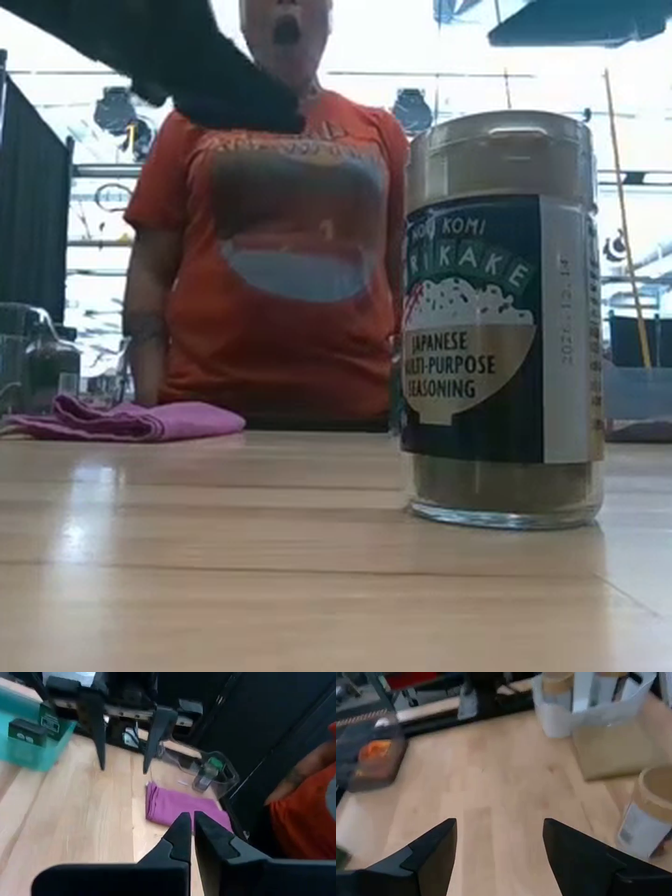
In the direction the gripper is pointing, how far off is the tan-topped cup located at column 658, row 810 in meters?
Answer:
About 0.081 metres.
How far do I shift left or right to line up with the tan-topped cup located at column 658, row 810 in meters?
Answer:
Right by 0.152 metres.
